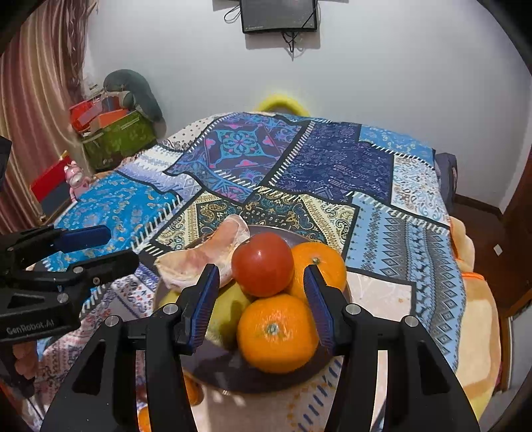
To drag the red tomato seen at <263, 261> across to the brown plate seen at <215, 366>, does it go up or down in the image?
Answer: down
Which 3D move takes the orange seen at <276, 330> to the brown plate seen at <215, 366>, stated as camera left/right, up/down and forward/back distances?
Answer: left 0.048 m, down 0.047 m and forward 0.013 m
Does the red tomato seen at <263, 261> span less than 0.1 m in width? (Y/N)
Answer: Y
